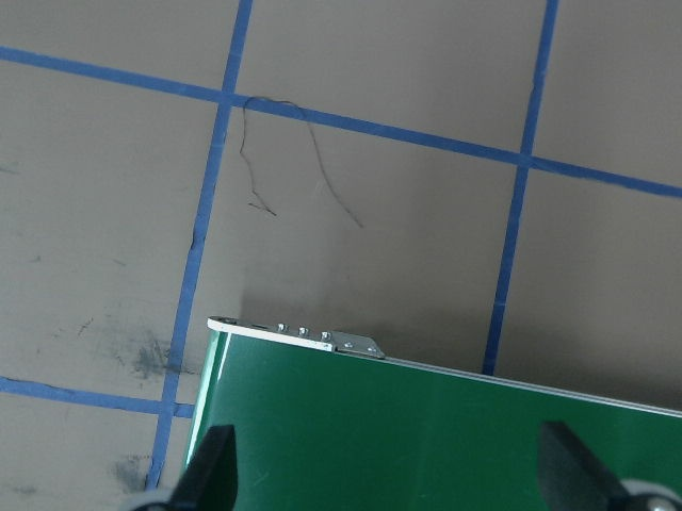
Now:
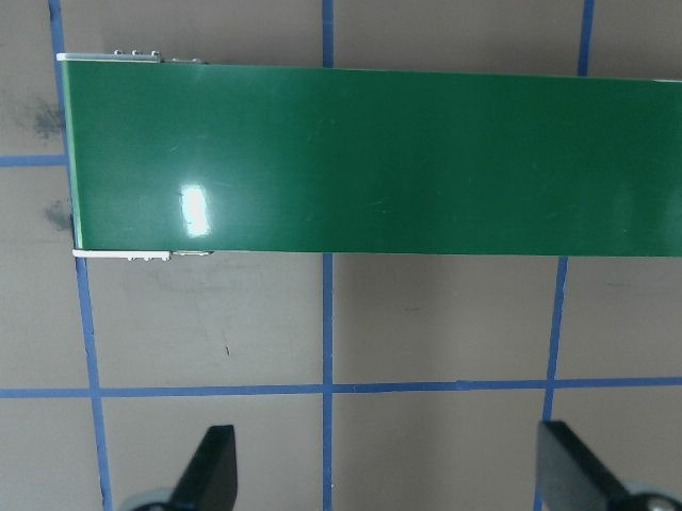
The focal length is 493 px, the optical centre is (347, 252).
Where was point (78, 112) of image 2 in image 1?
[218, 392]
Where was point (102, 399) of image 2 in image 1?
out of view
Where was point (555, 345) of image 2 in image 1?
out of view
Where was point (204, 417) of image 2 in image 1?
out of view
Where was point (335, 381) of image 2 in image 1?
out of view
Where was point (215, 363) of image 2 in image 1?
out of view
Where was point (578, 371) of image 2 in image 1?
out of view
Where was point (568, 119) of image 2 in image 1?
out of view
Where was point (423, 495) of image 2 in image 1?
out of view
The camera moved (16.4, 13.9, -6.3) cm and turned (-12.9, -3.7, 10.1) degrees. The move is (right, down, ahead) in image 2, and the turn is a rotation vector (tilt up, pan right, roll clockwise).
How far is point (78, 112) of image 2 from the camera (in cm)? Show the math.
In image 1: (218, 392)
Lens distortion: small
Without the rotation = (218, 392) rotated by (12.9, 3.7, -10.1) degrees = (271, 293)
Shift in x = 271 - 78 = 193 px
Pixels from centre = 271 - 347 = -76 px
Depth = (focal length × move right - pixels from centre × move ahead) / shift = (493 × 16.4 - (-76) × (-6.3)) / 193 = (8085.2 - 478.8) / 193 = 7606.4 / 193 = 39.4 cm
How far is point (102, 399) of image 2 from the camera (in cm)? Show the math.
In image 1: out of view, so can't triangulate
Estimated depth ≈ 51.4 cm
